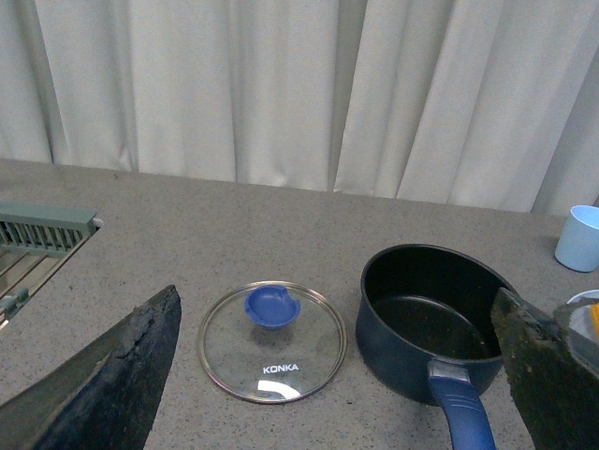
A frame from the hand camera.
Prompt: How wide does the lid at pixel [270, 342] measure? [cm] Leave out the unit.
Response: 16.6

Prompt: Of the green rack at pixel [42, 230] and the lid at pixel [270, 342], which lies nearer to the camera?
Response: lid

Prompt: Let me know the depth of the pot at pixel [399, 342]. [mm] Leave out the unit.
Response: 330

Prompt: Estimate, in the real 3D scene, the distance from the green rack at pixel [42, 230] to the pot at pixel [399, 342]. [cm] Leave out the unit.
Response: 59.8

